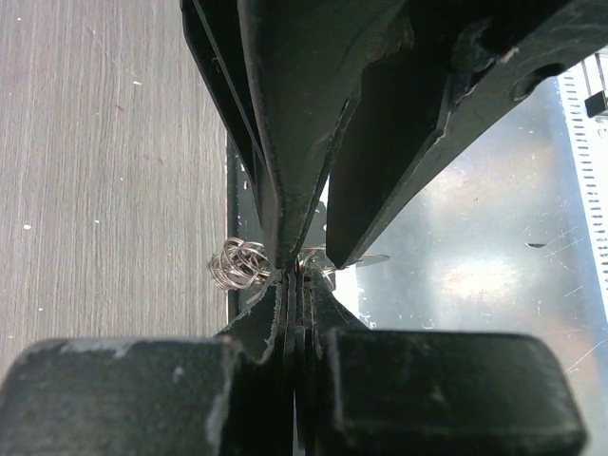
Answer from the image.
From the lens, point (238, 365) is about 4 centimeters away.
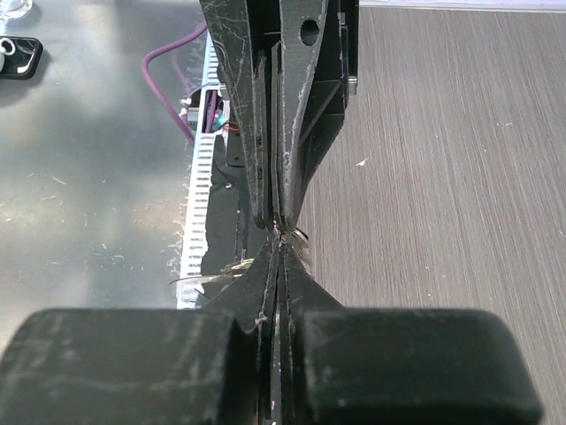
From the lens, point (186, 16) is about 59 centimeters away.
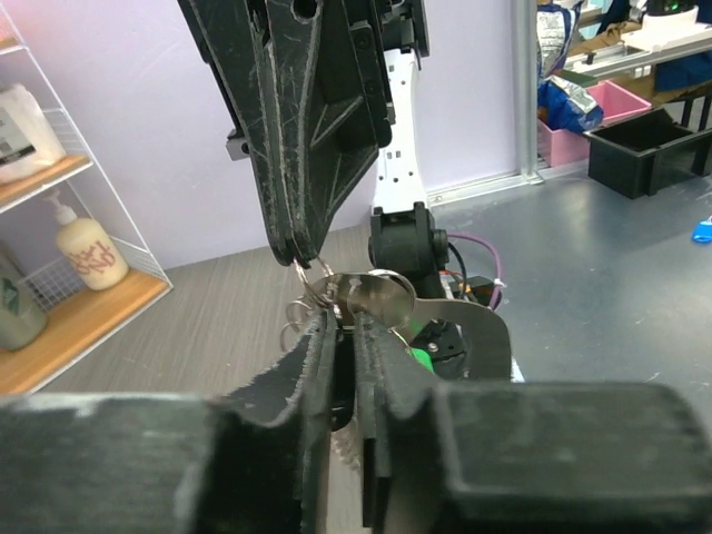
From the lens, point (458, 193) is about 79 centimeters away.
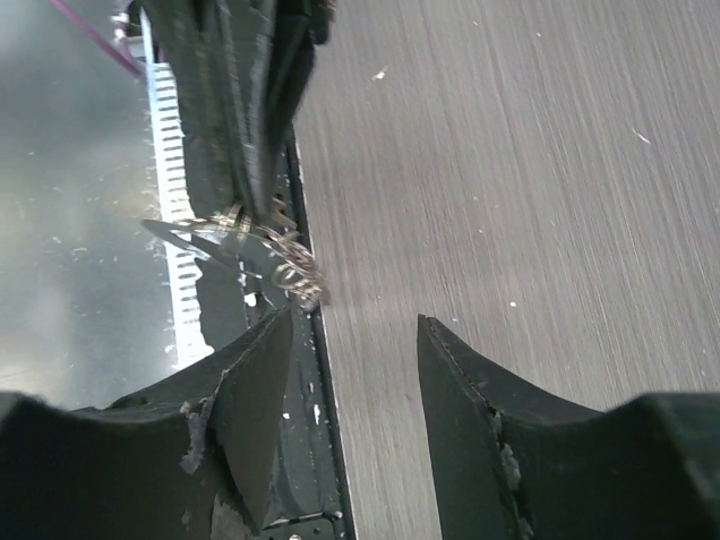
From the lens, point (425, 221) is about 45 centimeters away.
